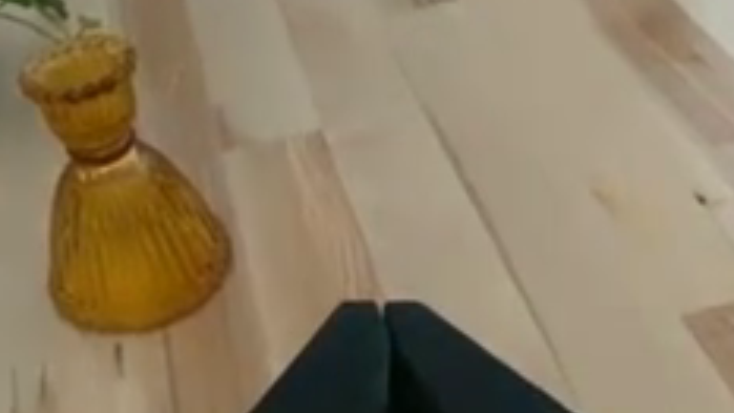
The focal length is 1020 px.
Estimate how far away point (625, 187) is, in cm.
39.2
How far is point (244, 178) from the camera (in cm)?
43.4
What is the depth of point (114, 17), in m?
0.57
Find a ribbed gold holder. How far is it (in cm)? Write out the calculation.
Location: (137, 231)
Endpoints: (35, 61), (167, 322)
Size in pixels = √((167 − 35)² + (322 − 61)²) = 292 px
Physical size ≈ 10.4 cm
Distance from the camera = focal length × physical size / size in pixels = 1020 × 10.4 / 292 = 36.3 cm
